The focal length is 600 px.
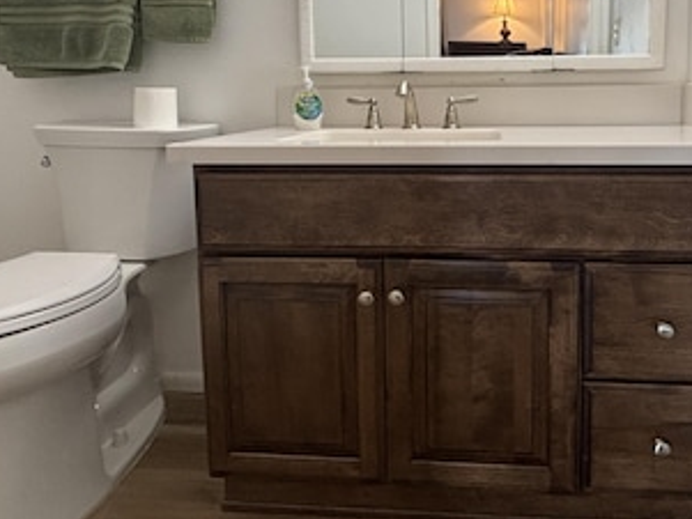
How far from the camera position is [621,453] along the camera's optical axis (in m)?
1.16

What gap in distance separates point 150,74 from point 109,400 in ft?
2.80

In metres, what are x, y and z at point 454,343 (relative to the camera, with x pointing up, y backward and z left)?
(-0.15, -1.18, -0.22)

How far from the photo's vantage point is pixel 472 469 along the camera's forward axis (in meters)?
1.24

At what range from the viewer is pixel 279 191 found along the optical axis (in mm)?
1192

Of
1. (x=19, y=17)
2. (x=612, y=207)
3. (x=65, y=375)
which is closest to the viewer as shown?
(x=612, y=207)

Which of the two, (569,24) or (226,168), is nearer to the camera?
(226,168)

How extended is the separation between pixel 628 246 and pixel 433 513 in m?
0.68

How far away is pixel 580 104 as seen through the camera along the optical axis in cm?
148

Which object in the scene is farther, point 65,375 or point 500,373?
point 65,375

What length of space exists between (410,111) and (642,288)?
0.77 metres

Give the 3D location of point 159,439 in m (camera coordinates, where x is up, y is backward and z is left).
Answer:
(-0.44, -1.78, 0.45)

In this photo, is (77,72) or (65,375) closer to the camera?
(65,375)

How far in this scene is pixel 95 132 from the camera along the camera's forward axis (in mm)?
1556

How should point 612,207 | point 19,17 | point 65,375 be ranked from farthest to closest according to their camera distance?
point 19,17 > point 65,375 > point 612,207

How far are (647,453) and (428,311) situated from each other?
1.62ft

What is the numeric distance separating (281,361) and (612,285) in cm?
66

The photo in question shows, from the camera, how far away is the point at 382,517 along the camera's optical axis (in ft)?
4.49

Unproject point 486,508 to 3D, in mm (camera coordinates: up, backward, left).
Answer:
(-492, -1301, -299)

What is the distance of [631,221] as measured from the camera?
103 cm

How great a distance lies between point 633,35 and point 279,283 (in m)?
1.07

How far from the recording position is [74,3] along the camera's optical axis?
5.41 feet

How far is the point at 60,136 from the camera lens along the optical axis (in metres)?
1.59
